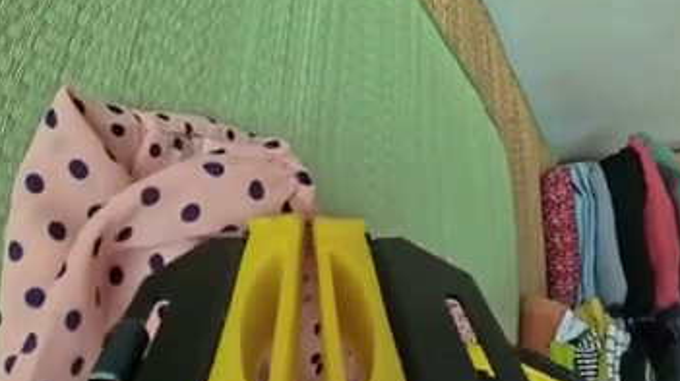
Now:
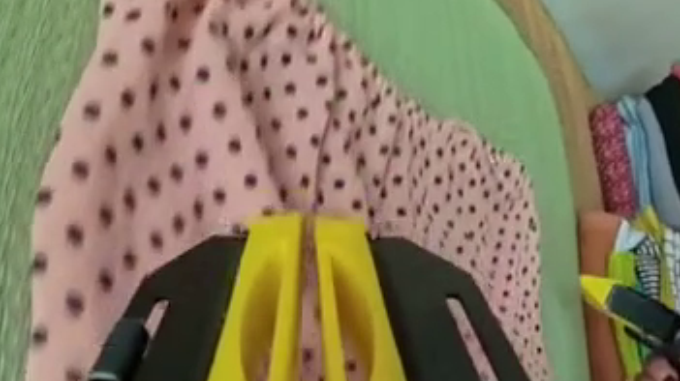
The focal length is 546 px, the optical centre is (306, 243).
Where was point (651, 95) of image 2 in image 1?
[606, 164]
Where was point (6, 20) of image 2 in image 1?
out of view
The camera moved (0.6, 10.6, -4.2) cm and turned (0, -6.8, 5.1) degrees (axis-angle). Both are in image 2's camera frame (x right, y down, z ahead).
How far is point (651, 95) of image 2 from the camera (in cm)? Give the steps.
Match in image 1: (606, 164)
Lens distortion: too large to triangulate
Estimated depth ~ 123.7 cm
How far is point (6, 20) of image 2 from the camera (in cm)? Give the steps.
Match in image 1: out of view, so can't triangulate
Estimated depth ~ 19.0 cm
